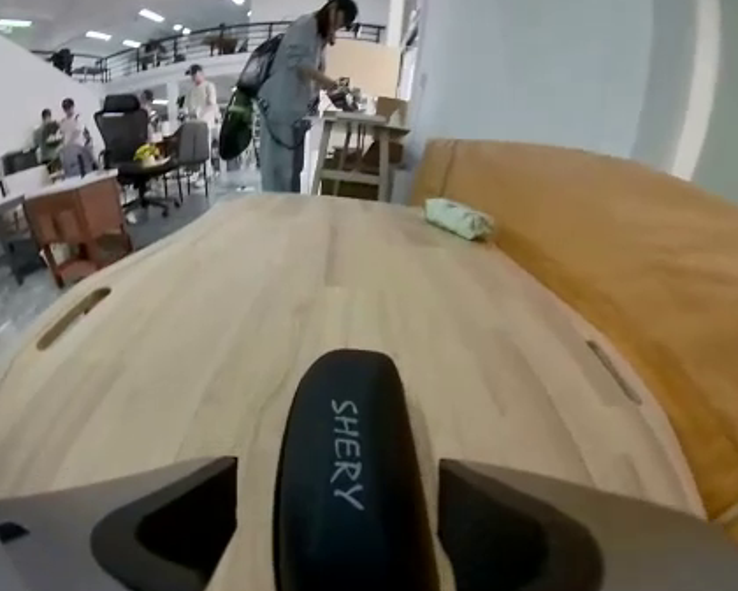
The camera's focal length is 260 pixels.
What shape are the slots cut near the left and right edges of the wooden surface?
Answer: Long, narrow and rounded
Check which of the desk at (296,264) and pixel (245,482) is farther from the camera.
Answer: The desk at (296,264) sits farther back.
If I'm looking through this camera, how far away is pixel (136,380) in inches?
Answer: It's 5.8 in away.
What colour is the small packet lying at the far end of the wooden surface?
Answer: Pale green
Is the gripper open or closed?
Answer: Open
